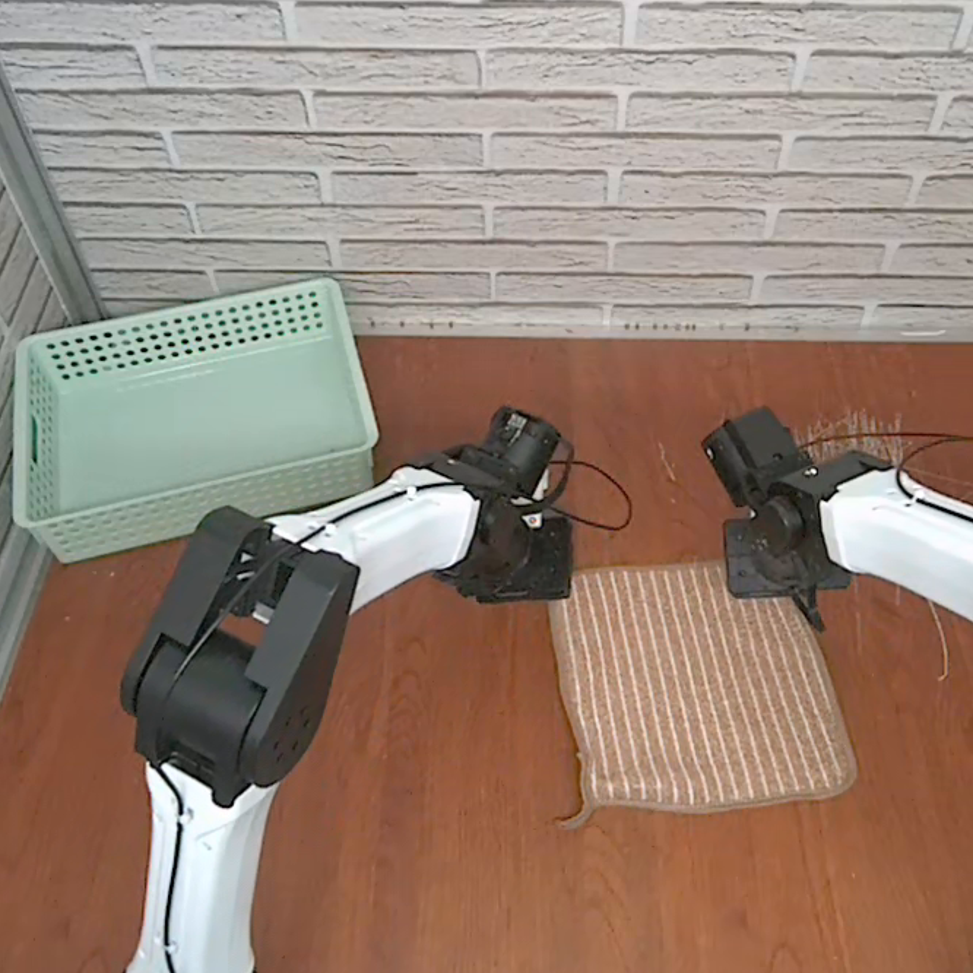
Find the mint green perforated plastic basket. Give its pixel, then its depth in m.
(114, 431), 1.158 m
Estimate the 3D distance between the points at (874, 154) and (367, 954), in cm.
87.9
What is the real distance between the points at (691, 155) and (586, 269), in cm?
18.1
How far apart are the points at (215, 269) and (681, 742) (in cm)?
73.2
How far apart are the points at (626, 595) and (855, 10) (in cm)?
58.1
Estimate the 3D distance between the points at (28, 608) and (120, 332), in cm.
30.4
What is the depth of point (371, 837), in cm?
87.1
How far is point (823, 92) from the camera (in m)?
1.032
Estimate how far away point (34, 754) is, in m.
0.918
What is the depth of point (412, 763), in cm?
90.9
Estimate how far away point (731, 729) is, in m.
0.925
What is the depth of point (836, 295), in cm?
123.4
